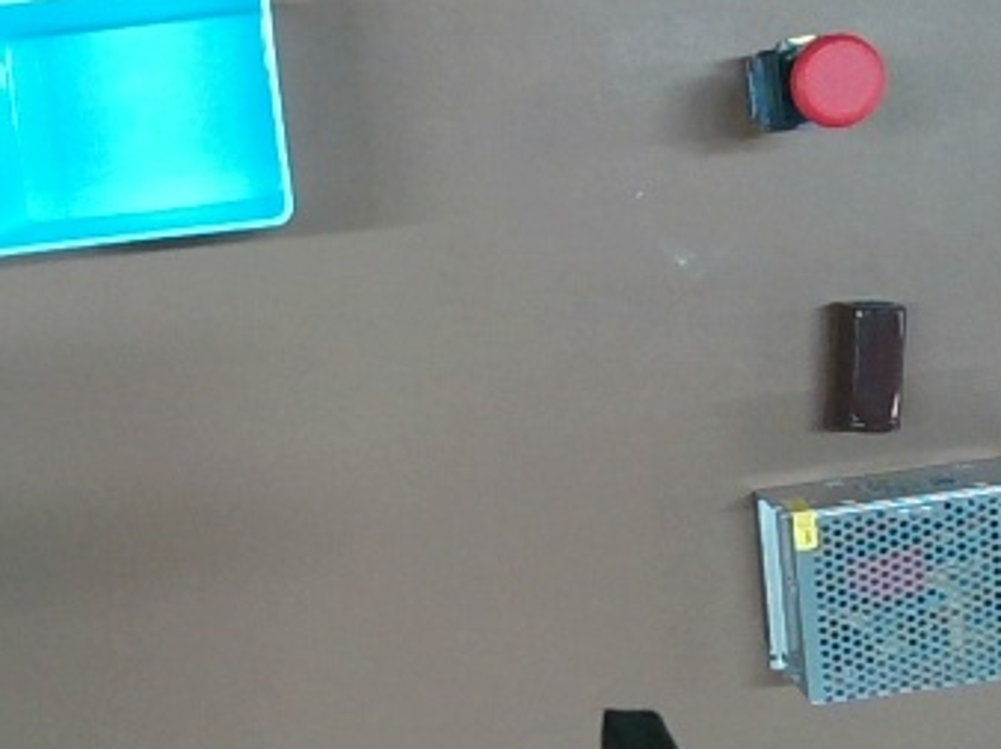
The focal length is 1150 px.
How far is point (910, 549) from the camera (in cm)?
54.5
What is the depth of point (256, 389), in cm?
57.6
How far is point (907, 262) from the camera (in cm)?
56.1
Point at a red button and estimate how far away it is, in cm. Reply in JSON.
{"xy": [836, 81], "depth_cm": 47.5}
